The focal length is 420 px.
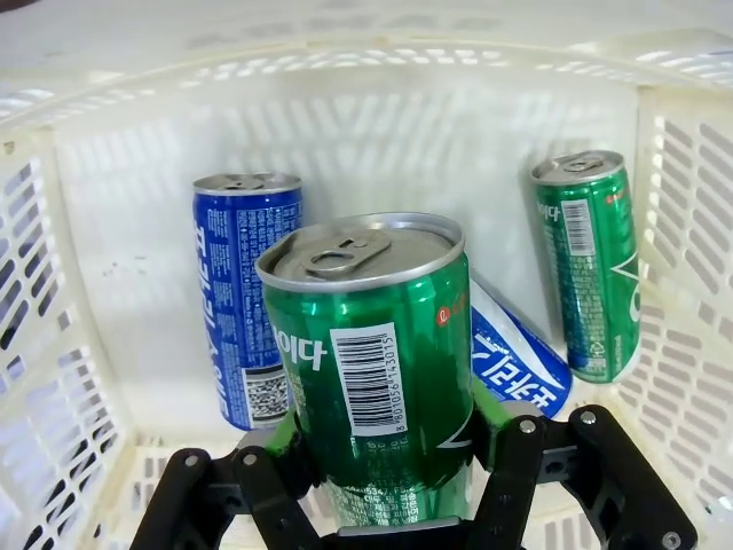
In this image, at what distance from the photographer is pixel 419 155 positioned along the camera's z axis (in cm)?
21.0

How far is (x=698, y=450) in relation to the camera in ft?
0.56

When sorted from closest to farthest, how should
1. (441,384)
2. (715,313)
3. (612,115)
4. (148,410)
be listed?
1. (441,384)
2. (715,313)
3. (612,115)
4. (148,410)

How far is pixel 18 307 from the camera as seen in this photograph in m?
0.17

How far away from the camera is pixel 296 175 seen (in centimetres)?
20.5

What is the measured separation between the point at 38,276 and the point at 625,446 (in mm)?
278

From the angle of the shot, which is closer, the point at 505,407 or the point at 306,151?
the point at 505,407

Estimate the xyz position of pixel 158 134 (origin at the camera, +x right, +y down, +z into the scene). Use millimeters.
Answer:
(-114, -80, 196)

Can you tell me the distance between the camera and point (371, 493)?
0.11 meters

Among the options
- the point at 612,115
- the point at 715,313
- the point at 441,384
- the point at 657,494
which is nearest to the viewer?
the point at 657,494

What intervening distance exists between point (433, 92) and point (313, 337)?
0.512ft

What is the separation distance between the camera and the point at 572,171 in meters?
0.19

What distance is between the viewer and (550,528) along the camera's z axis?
0.658 ft

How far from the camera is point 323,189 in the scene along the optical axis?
0.706ft

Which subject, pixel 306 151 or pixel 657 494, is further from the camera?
pixel 306 151

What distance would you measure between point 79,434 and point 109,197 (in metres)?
0.15

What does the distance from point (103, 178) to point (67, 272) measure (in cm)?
6.5

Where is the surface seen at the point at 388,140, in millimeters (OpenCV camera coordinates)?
(11, -73, 207)

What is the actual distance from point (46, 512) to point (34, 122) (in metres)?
0.21

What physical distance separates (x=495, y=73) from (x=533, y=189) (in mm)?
66

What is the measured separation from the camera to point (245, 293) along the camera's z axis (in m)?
0.19

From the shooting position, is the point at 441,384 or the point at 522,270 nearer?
the point at 441,384

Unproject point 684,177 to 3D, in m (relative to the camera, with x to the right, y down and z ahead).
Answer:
(0.177, -0.059, 0.180)
